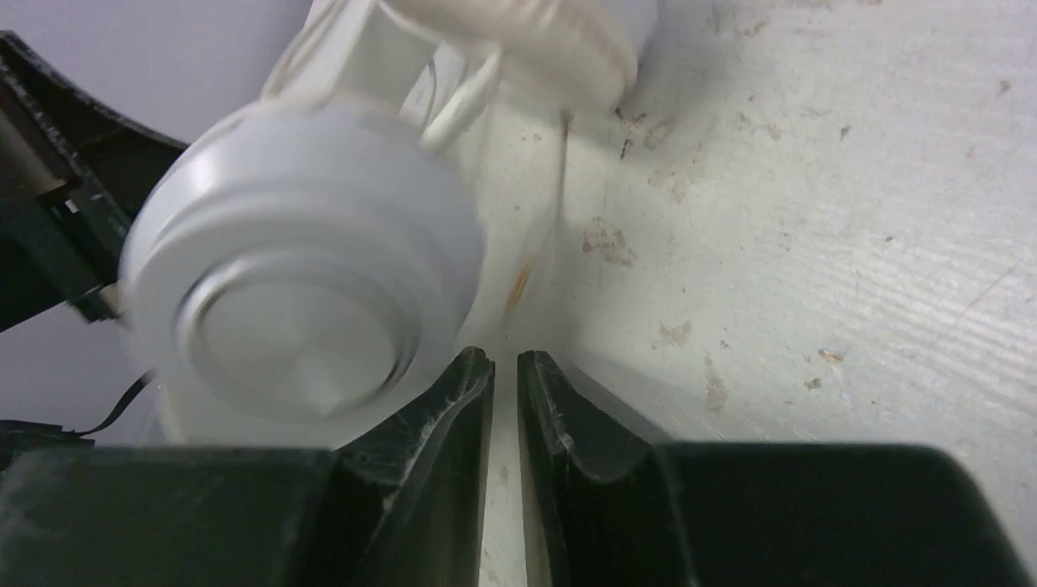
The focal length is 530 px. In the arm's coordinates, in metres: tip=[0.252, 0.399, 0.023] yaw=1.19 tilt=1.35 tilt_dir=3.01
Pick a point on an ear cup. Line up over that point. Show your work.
Ear cup: at (294, 307)
Where the gripper would land: (503, 357)
Gap right in the picture ≈ 0.005 m (measured parallel to the ground, though from here the point appears left of the landing spot)
Gap up in the picture ≈ -0.001 m
Picture right, in the arm's axes = (cos(yaw), sin(yaw)) = (cos(1.19), sin(1.19)) = (0.372, 0.928)
Picture up, in the arm's axes = (-sin(yaw), cos(yaw)) = (-0.928, 0.372)
Move = gap right × picture right + gap up × picture up = 0.005 × (0.372, 0.928) + (-0.001) × (-0.928, 0.372) = (0.003, 0.004) m
Goal = tip + move = (0.252, 0.399) + (0.003, 0.004) = (0.255, 0.403) m
Length of the move = √(0.003² + 0.004²) = 0.005 m
Lined up before moving (within 0.02 m)? 0.005 < 0.02, so yes
